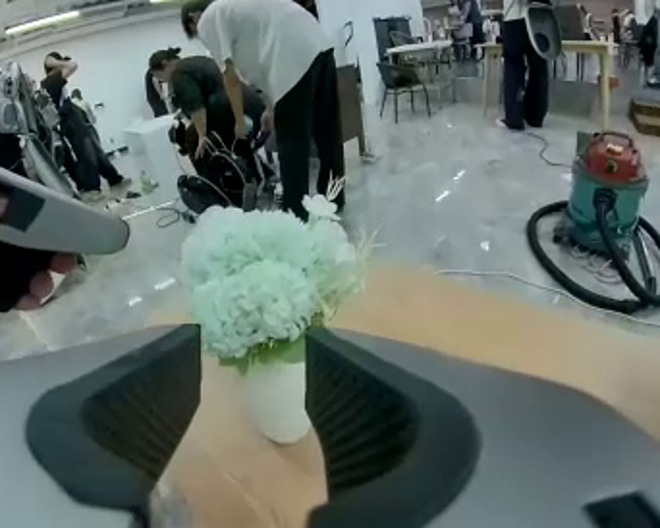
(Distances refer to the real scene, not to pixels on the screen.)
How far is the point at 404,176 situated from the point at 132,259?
1.880 m

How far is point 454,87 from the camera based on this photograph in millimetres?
3411

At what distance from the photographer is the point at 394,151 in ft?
7.669

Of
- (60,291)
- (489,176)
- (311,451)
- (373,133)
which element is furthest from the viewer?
(373,133)

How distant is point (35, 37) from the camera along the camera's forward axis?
7.050ft

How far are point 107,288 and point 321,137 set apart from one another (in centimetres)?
146.5

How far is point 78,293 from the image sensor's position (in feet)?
4.388

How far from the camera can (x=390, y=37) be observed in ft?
12.204

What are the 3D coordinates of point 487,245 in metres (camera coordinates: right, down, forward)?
(0.705, -0.056, 1.311)

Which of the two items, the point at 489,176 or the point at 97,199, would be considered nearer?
the point at 489,176

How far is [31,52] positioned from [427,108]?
6132 millimetres

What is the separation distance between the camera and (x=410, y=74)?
2.797 m

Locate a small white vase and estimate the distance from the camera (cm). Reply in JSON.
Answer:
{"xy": [278, 394], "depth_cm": 28.8}

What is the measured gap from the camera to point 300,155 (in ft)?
4.176

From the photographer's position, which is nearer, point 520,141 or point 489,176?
point 489,176

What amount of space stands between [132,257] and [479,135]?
2886 millimetres

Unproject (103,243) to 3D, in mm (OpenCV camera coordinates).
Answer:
(-128, -5, 136)

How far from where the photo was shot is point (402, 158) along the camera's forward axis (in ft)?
7.224

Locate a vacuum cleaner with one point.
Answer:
(601, 201)
